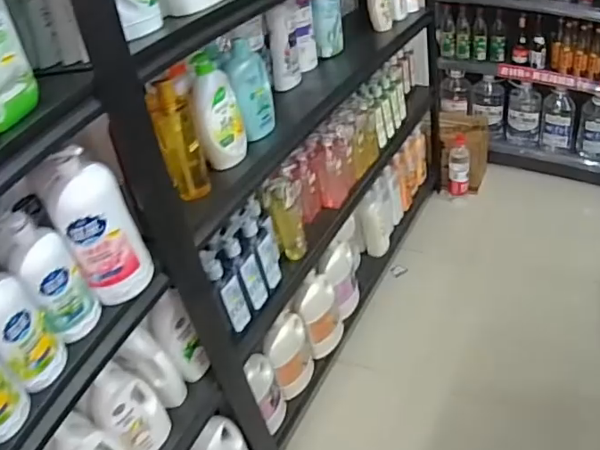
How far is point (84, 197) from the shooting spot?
0.740 m

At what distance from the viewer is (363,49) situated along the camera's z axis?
160.1 cm

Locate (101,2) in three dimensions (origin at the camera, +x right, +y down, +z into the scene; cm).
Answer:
(-28.0, -32.0, 69.2)

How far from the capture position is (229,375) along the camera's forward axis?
113.9 centimetres

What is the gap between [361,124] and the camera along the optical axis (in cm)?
154.8

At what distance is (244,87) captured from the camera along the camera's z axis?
1.107 meters

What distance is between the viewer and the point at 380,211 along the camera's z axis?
1.826 meters

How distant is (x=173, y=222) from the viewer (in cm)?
89.7

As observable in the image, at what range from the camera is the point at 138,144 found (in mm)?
805

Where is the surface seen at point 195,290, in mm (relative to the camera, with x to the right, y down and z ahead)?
(-192, 117, 990)

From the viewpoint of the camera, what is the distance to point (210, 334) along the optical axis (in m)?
1.062
